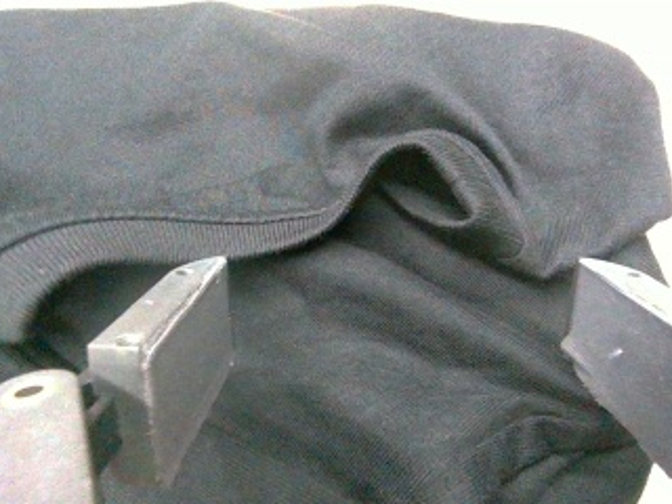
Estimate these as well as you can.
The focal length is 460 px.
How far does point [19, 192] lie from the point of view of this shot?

~14 centimetres

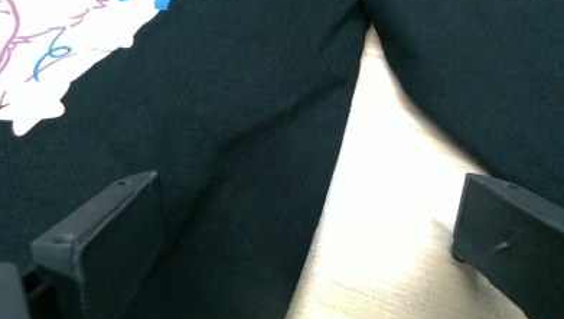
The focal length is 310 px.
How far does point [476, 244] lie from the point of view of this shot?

~8 centimetres

